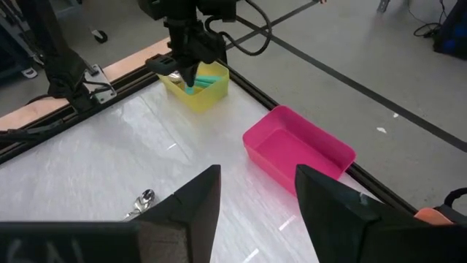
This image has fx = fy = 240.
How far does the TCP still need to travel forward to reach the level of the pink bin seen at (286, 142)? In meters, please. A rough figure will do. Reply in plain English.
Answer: The approach-axis offset between the TCP and the pink bin seen at (286, 142) is 0.39 meters.
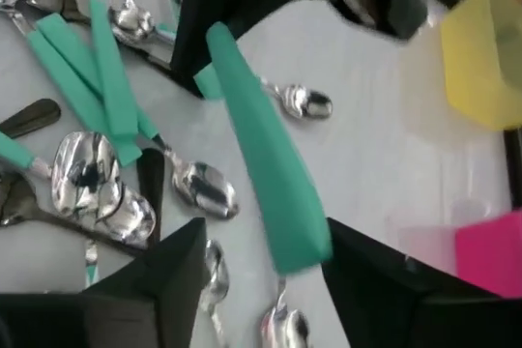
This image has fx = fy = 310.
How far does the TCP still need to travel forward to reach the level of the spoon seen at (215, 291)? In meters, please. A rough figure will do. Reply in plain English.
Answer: The approach-axis offset between the TCP and the spoon seen at (215, 291) is 0.08 meters.
